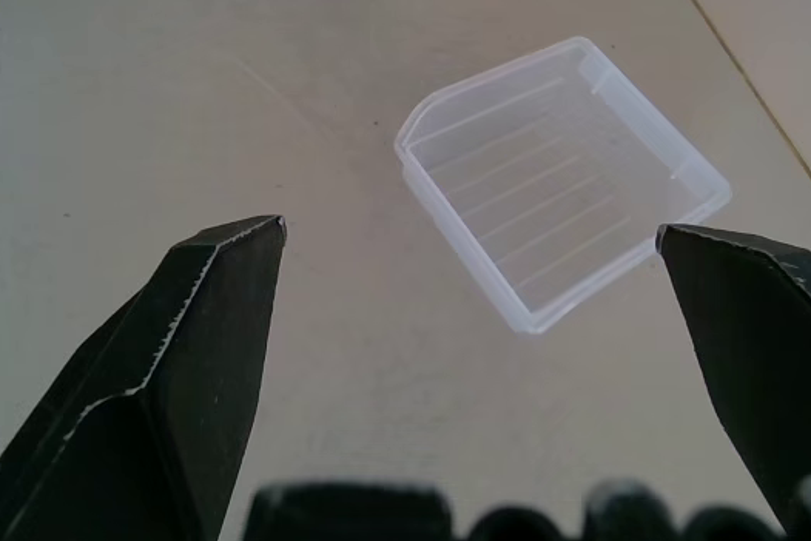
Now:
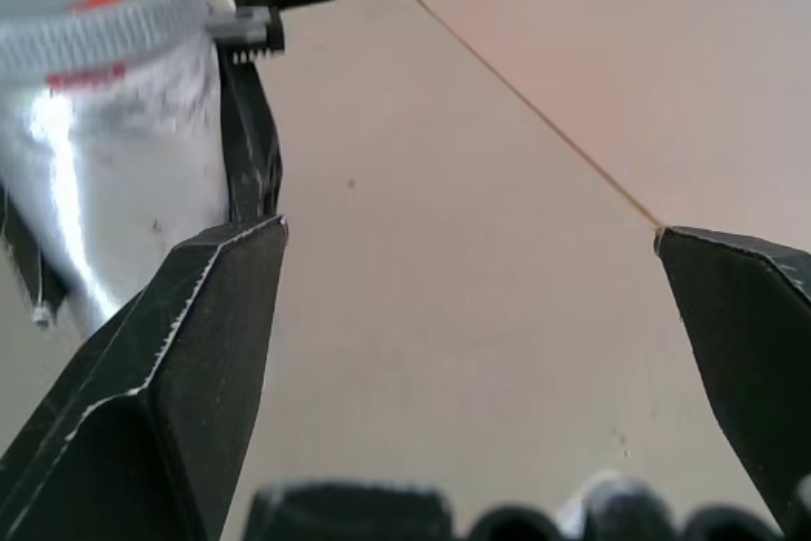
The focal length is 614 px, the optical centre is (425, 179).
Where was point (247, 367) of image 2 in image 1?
on the gripper
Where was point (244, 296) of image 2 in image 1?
on the gripper
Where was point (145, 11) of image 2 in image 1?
out of view
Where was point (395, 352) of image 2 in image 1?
out of view
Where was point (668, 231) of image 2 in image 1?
on the gripper
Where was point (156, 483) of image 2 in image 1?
on the gripper
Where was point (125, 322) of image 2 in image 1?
on the gripper
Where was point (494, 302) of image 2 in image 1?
out of view
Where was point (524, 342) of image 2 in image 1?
[520, 5]
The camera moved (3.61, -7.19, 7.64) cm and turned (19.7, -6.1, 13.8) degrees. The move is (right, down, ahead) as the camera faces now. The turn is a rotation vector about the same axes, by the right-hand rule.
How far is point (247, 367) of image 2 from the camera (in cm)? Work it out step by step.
Match in image 1: it moves with the camera, so can't triangulate
Depth ~ 8.2 cm
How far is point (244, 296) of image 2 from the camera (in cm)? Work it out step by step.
Match in image 1: it moves with the camera, so can't triangulate
Depth ~ 8.2 cm
